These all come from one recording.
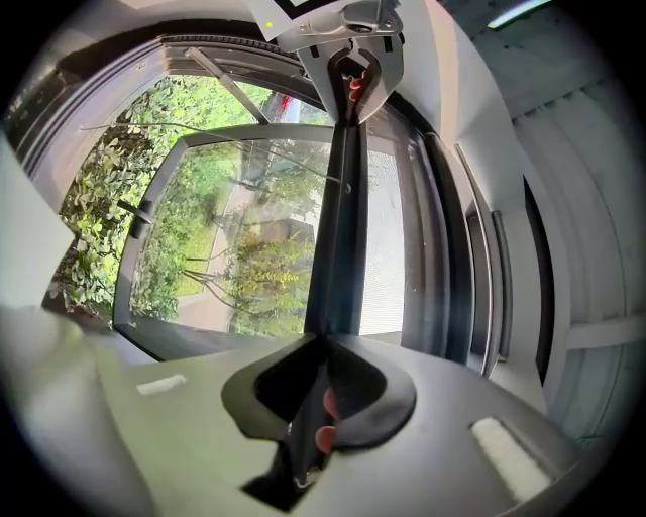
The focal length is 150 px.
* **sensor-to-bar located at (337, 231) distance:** 12.6 centimetres
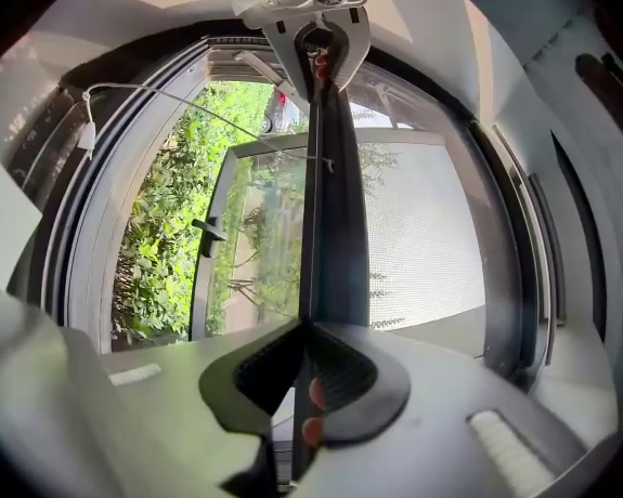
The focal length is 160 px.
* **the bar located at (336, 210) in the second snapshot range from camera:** 12.2 centimetres
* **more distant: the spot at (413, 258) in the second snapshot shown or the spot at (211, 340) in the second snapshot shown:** The spot at (413, 258) in the second snapshot shown
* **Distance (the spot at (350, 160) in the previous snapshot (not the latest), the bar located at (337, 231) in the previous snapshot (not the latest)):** 8.1 centimetres
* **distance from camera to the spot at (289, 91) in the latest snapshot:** 32.1 centimetres
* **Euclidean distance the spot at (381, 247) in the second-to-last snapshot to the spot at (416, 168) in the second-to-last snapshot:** 24.4 centimetres
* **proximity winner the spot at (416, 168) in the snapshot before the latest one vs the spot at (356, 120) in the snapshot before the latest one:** The spot at (356, 120) in the snapshot before the latest one
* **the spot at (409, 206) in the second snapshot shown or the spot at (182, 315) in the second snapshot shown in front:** The spot at (409, 206) in the second snapshot shown
